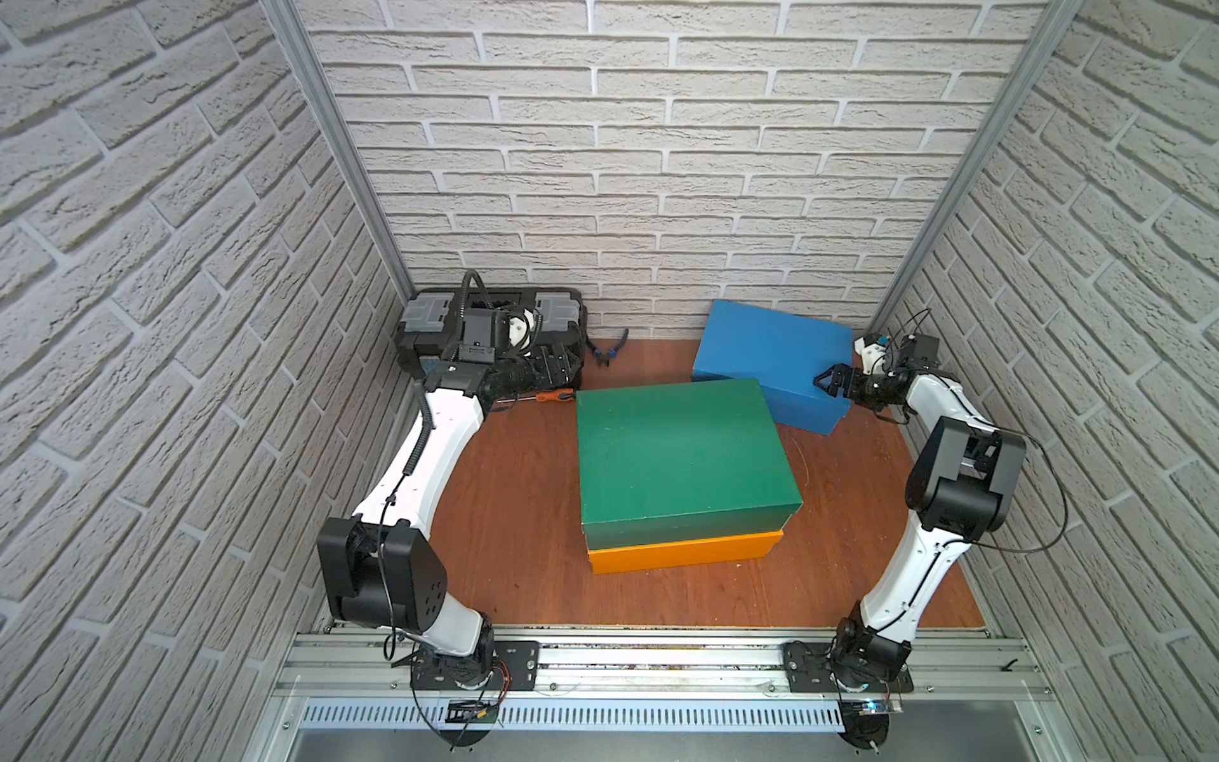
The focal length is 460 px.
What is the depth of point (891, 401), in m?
0.853
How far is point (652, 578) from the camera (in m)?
0.853
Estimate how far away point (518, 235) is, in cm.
103.6
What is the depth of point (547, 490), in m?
0.959
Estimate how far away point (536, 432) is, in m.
1.054
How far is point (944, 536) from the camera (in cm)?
57.8
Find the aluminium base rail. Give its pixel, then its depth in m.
(637, 663), 0.772 m
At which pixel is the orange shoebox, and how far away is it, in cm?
(604, 559), 78.3 cm
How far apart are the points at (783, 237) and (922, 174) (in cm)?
27.8
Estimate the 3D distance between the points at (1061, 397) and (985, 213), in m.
0.380
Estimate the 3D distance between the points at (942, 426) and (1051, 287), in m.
0.384
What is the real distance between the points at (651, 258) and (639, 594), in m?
0.725
